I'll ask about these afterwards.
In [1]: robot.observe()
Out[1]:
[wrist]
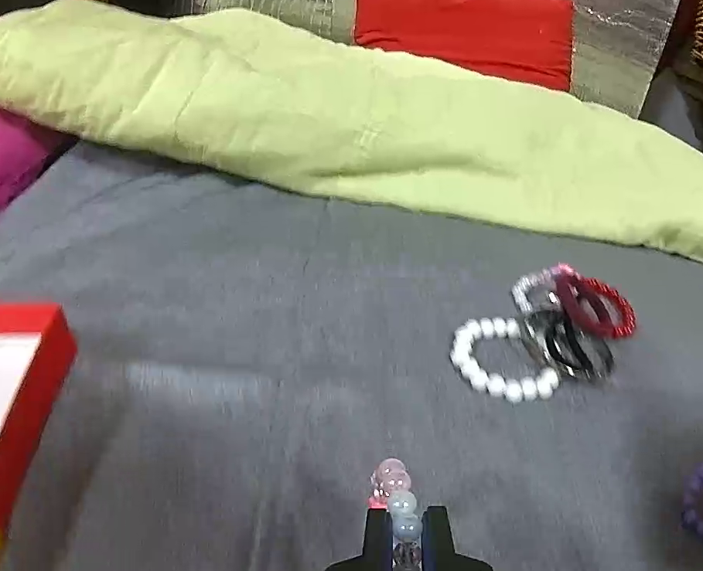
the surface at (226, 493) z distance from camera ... 18 cm
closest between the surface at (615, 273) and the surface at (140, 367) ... the surface at (140, 367)
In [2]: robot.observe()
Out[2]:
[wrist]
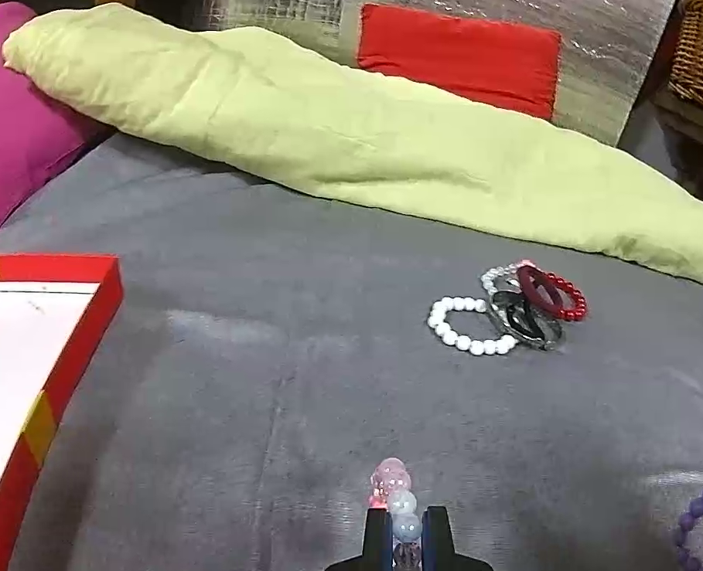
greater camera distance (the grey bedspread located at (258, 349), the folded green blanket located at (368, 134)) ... the folded green blanket
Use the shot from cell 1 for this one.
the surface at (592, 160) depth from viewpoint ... 43 cm
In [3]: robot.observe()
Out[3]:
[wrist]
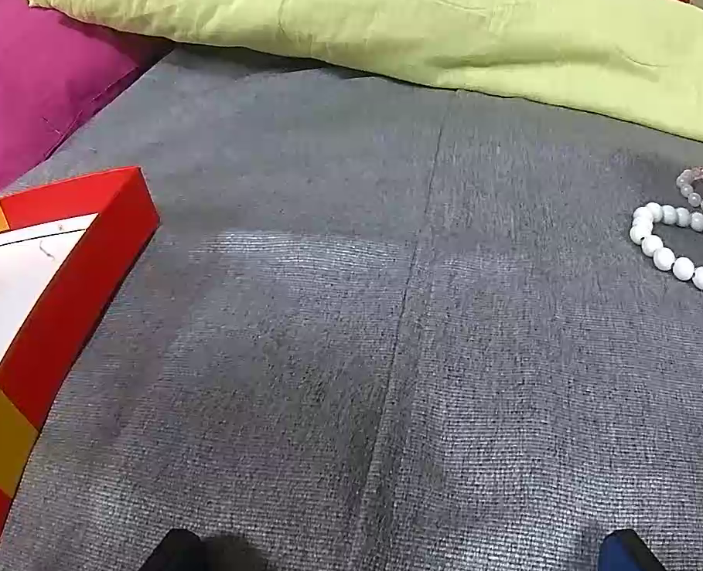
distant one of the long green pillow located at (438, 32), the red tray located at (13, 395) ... the long green pillow
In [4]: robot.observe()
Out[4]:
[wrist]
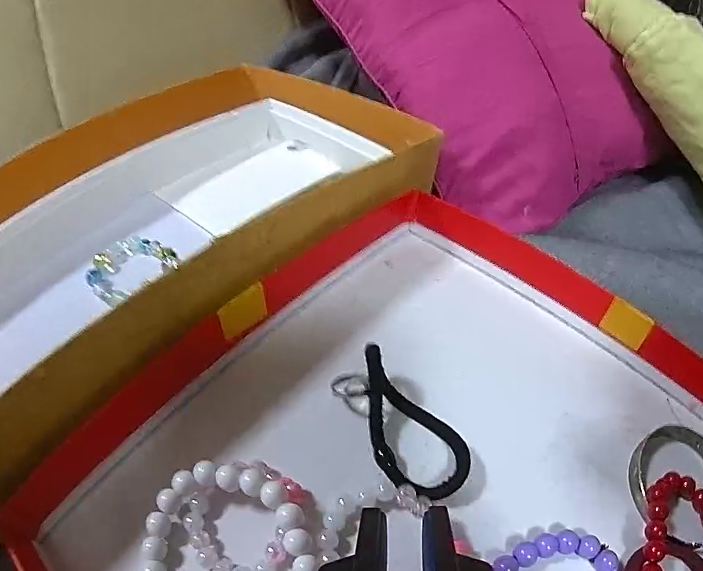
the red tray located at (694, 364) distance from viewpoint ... 19 cm
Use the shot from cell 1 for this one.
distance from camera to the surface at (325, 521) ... 17 cm
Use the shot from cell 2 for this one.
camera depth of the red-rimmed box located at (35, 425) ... 18 cm
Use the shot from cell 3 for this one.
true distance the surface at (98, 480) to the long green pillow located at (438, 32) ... 34 cm
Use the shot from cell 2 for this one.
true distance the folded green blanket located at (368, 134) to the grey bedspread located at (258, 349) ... 27 cm
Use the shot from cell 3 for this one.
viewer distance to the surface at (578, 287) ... 17 cm
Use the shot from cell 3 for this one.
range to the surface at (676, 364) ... 13 cm
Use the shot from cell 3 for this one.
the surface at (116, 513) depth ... 11 cm
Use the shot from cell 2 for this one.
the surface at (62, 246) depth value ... 35 cm
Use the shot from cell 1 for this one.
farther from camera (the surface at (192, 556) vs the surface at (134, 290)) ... the surface at (134, 290)
